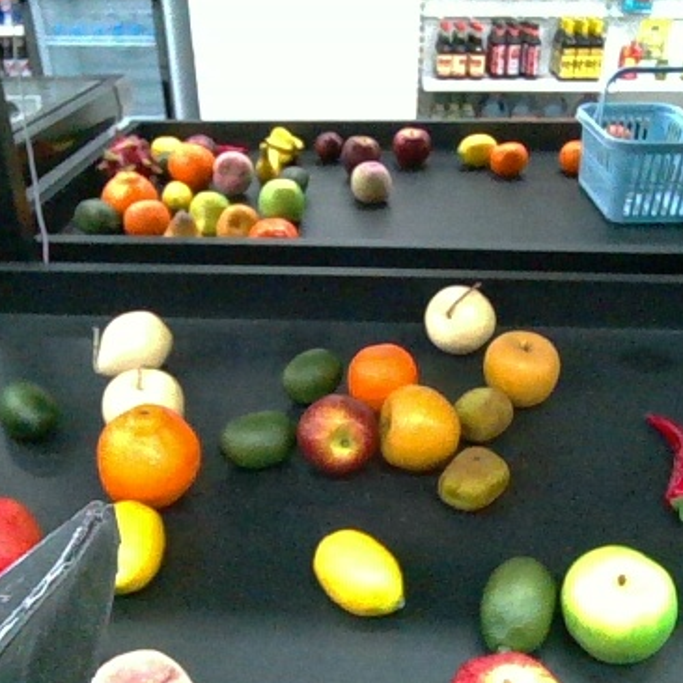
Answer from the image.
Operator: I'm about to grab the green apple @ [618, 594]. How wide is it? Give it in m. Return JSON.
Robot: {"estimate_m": 0.084}
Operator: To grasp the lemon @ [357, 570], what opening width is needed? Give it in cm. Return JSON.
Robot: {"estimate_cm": 5.9}
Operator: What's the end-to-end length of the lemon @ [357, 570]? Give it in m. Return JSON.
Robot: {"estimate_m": 0.086}
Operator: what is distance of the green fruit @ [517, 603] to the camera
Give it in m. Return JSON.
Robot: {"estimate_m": 0.570}
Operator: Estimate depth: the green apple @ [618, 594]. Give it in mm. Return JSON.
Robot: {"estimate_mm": 557}
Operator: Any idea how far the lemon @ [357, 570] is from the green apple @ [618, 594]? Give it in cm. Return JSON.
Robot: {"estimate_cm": 20.2}
